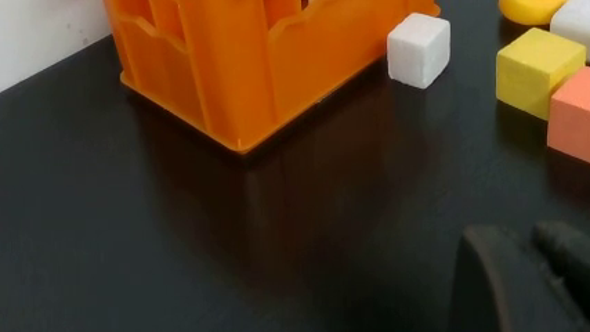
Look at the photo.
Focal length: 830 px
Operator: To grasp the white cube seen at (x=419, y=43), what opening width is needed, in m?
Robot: About 0.040 m.
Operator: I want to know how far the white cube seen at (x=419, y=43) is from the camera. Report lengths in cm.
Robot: I'd estimate 52.9 cm.
